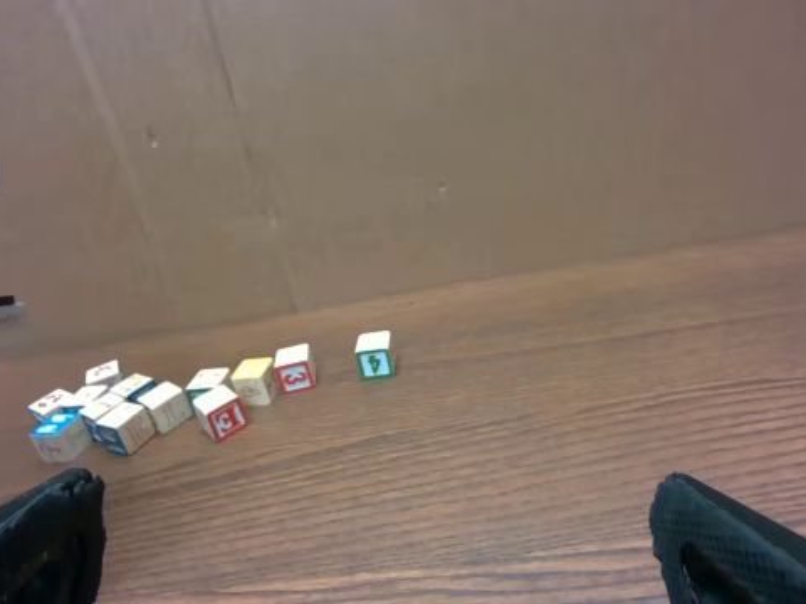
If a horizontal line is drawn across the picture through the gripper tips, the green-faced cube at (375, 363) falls above it.
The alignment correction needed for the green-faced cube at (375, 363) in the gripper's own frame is 1.7 centimetres left and 17.7 centimetres down.
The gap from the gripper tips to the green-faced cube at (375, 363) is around 38.2 centimetres.
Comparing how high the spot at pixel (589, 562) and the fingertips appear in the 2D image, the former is lower.
